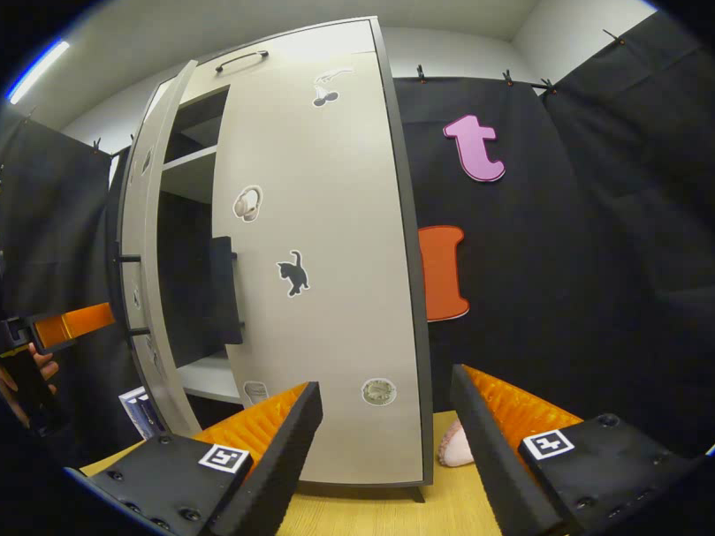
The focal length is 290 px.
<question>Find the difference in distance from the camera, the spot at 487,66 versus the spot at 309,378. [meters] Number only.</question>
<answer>0.522</answer>
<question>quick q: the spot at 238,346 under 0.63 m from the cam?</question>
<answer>yes</answer>
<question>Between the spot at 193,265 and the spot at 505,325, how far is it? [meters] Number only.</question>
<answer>0.936</answer>
